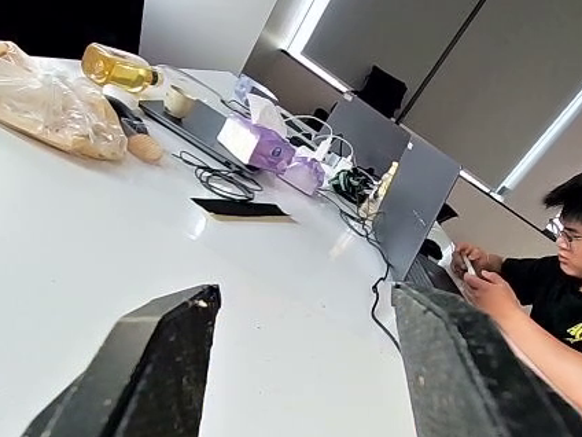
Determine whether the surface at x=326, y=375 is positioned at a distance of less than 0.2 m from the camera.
nope
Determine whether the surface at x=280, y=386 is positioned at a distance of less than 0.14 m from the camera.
nope
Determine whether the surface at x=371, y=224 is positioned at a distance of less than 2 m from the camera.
yep
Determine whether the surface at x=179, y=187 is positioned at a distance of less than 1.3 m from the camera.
yep
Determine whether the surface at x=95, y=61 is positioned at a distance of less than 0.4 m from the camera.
nope
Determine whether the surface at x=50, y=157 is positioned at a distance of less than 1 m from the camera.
yep
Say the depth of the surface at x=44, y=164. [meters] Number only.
0.433
